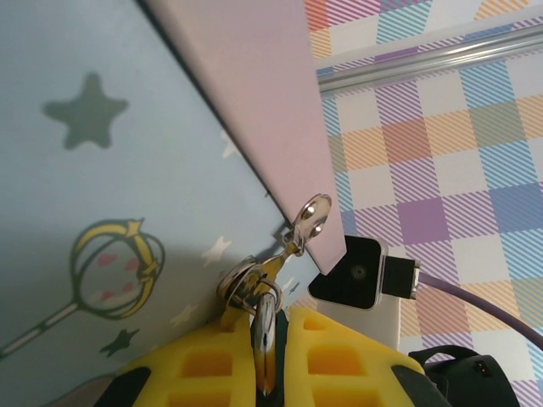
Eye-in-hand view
Question: Judging from the image, how far is the surface at <344, 125> from the surface at <492, 183>? Measure in inches.
Answer: 12.7

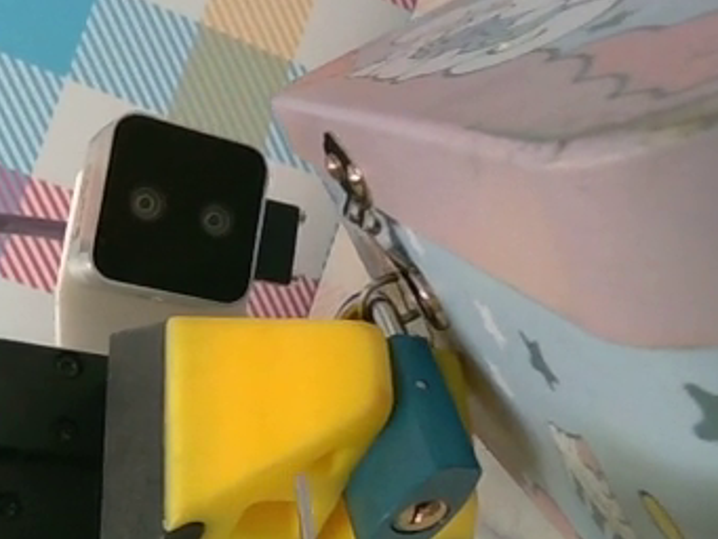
Question: Judging from the image, how far is the surface at <158, 24> from the surface at <337, 403>? Measure in inches.
Answer: 25.6

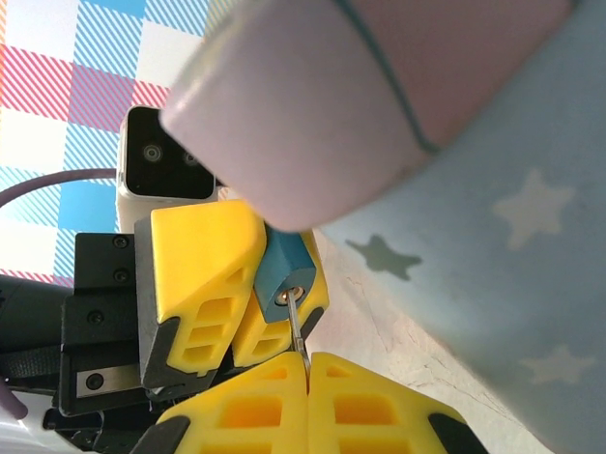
Question: Judging from the image, how far is the surface at <17, 300> from the surface at <85, 19>? Measure in inches.
Answer: 20.4

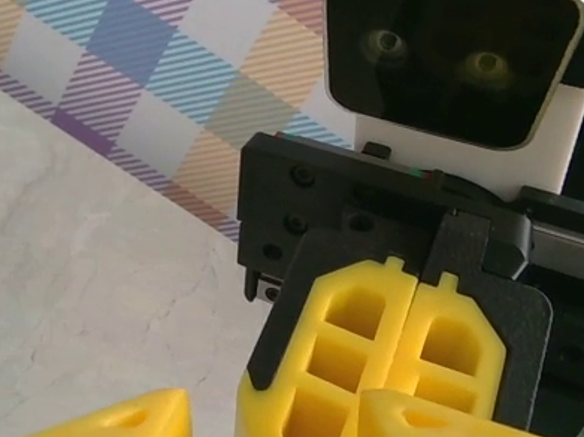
Question: Judging from the image, how far is the surface at <277, 199> from the surface at <309, 49>? Measure in inches.
Answer: 22.3

